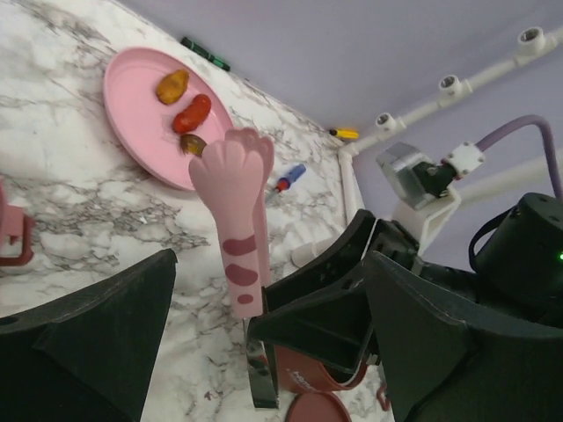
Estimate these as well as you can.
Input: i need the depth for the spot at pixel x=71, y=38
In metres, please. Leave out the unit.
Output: 0.381
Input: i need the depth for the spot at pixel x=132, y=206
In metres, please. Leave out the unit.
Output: 0.367
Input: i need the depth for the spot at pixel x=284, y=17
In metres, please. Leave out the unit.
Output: 0.552
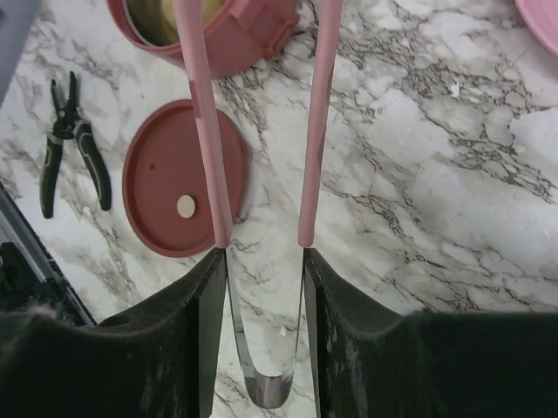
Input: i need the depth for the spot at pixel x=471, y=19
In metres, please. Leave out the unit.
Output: 0.221
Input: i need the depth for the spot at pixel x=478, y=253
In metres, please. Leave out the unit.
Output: 0.223
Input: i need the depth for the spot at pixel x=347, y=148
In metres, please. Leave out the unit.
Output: 0.259
